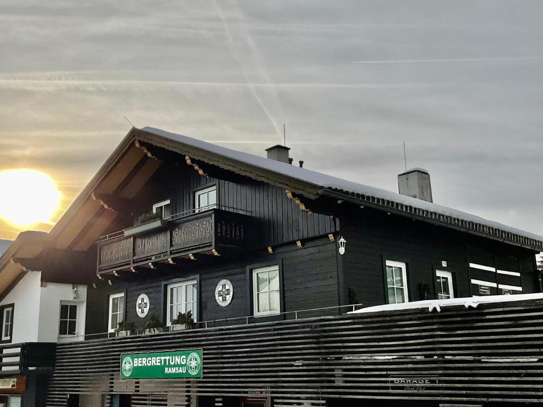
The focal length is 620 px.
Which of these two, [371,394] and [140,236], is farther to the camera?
[140,236]

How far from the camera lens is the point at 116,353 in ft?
59.2

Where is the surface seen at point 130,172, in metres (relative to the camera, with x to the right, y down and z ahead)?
(-4.62, -1.00, 20.45)

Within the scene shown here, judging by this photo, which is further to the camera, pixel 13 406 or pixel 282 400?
pixel 13 406

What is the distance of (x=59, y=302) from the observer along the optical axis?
72.0 ft

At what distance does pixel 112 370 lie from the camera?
18.1 metres

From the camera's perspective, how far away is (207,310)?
17734 millimetres

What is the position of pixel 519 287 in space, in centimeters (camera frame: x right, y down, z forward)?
(818, 277, 2055)

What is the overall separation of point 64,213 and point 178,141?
625cm

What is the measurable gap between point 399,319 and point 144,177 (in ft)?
38.3

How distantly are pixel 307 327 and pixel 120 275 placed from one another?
8.99 m

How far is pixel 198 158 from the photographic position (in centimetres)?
1686

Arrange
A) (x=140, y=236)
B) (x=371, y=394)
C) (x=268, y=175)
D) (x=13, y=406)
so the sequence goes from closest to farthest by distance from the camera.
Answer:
(x=371, y=394) → (x=268, y=175) → (x=140, y=236) → (x=13, y=406)

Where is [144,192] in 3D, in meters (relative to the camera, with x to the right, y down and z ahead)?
(-4.29, -0.36, 20.97)

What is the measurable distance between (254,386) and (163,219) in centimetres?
565

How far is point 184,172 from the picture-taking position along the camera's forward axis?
19.5 meters

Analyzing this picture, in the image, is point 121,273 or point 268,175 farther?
point 121,273

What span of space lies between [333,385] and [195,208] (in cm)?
815

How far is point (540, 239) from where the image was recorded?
66.3ft

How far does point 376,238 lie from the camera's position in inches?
613

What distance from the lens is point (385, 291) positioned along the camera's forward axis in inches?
604

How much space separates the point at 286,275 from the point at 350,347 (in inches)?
149

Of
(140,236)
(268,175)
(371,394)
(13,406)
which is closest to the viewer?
(371,394)
